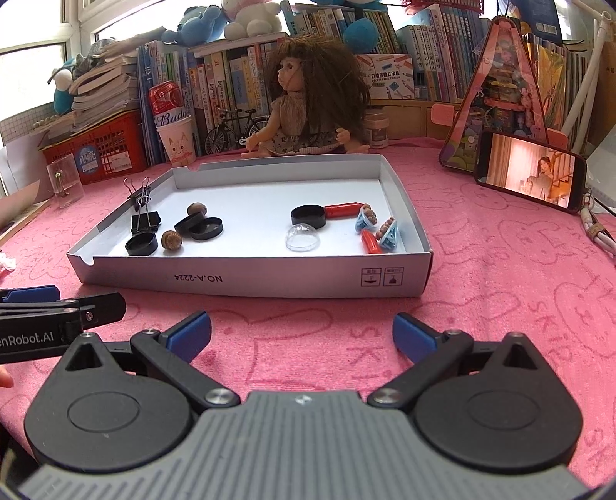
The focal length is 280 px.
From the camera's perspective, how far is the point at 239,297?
19.4cm

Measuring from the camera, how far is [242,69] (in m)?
0.532

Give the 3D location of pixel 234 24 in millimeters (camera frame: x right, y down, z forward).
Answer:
(-157, -497, 493)

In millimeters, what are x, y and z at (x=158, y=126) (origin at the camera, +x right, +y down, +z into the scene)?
(-296, -241, 493)

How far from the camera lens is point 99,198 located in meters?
0.457

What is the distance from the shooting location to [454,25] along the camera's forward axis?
0.418 meters

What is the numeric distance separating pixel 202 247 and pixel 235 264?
0.094 meters

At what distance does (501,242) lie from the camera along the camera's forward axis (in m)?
0.222

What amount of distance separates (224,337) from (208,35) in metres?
0.672

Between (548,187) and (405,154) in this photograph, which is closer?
(548,187)

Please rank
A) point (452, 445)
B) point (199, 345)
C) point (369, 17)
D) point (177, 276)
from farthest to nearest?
1. point (369, 17)
2. point (177, 276)
3. point (199, 345)
4. point (452, 445)

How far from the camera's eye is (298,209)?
0.281 metres

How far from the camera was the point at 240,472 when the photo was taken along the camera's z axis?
0.035 m

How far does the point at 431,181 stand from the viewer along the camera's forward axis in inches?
13.93

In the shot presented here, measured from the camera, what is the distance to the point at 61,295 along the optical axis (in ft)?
0.672

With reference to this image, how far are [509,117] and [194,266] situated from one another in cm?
43.6

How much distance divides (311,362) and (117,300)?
0.124 metres

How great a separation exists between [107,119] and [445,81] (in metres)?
0.760

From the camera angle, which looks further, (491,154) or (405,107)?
(405,107)

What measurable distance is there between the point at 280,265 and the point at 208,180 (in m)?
0.274

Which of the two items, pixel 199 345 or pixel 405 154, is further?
pixel 405 154

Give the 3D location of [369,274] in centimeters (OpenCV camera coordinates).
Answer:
(3.9, 1.7, 16.8)

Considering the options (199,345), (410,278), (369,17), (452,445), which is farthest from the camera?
(369,17)
